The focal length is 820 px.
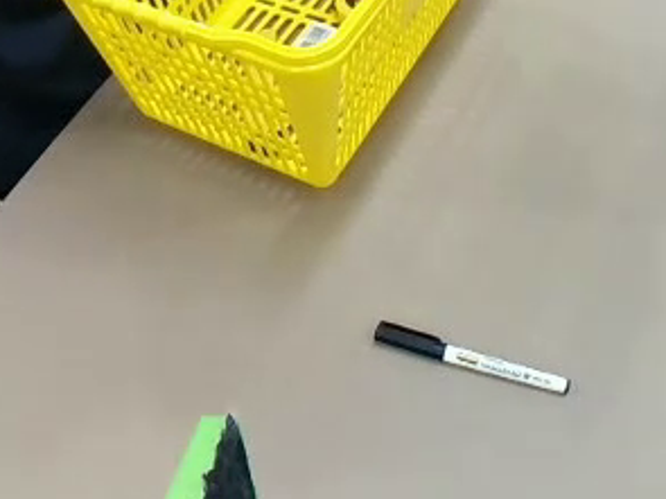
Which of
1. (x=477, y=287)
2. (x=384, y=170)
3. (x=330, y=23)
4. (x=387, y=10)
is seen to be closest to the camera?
(x=387, y=10)

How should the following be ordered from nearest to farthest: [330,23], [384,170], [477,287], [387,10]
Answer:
[387,10], [477,287], [384,170], [330,23]

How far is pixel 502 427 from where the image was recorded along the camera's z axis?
0.529 metres

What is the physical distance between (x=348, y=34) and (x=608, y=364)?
28.6 centimetres

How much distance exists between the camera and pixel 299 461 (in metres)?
0.531

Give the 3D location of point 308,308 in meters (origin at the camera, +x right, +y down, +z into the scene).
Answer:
(-0.018, 0.042, 0.586)

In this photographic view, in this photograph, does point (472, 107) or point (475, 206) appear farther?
point (472, 107)

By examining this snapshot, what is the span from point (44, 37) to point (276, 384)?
417mm

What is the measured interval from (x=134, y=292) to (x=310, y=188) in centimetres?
15.8

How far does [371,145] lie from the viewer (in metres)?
0.656

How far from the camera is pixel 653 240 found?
1.936 feet

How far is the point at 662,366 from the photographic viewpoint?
0.538 metres

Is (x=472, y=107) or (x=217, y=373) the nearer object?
(x=217, y=373)

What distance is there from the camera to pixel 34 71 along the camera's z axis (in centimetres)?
74.0

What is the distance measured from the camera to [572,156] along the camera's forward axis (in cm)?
63.4

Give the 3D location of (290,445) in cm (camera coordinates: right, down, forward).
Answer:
(-3.0, 13.1, 53.6)

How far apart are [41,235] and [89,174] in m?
0.066

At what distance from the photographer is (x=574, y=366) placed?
1.790 feet

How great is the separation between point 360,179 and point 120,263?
0.197 metres

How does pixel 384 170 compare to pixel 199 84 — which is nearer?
pixel 199 84

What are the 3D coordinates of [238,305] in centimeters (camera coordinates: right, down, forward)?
(-6.9, 4.1, 59.2)

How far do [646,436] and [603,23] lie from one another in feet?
1.283

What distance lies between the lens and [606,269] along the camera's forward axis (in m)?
0.581
